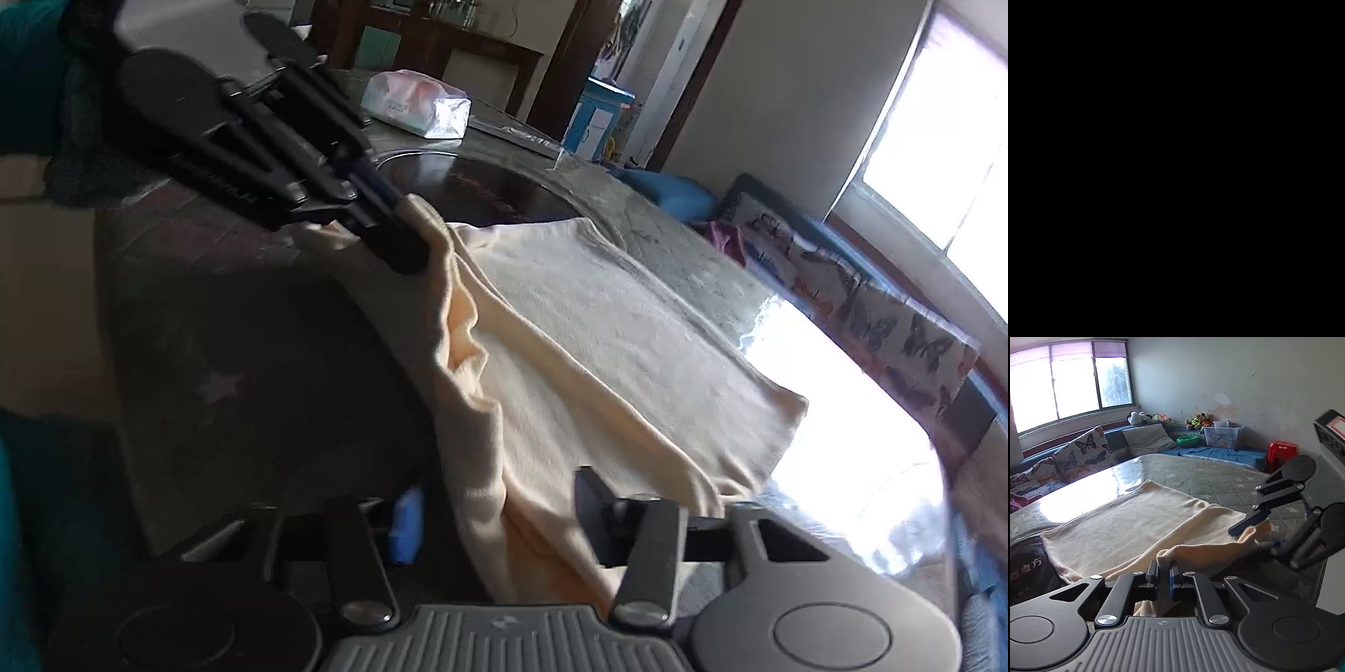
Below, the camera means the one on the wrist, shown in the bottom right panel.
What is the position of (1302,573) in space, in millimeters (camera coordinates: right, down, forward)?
(160, 83, 192)

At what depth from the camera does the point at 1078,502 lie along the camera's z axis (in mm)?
427

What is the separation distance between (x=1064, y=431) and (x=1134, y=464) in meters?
2.18

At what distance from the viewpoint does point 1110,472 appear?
0.61m

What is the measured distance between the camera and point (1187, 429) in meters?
2.35

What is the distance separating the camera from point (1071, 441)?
159.3 cm

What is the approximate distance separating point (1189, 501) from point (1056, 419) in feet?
8.74

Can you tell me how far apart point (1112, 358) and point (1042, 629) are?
3.48m

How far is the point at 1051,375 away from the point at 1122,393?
124.9cm

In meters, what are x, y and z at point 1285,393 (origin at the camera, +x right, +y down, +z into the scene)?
(1.129, -1.157, 1.492)

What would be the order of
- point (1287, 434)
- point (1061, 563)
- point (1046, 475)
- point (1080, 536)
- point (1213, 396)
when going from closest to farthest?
point (1061, 563)
point (1080, 536)
point (1046, 475)
point (1287, 434)
point (1213, 396)

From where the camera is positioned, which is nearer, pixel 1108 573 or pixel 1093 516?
pixel 1108 573

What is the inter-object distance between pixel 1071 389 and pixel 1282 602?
306.1cm

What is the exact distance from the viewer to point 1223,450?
76.40 inches

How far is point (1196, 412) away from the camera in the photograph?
91.66 inches

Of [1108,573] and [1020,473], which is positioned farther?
[1020,473]

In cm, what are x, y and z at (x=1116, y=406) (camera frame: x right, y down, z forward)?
(-94.9, -160.3, 267.9)

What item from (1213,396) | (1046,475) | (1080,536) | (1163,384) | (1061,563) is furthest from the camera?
(1163,384)

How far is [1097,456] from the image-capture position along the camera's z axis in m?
1.77

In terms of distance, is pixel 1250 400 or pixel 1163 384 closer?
pixel 1250 400

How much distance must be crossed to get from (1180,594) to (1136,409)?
10.974 feet

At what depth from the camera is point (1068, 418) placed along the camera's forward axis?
2.18 meters

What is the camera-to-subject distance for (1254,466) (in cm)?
150.2
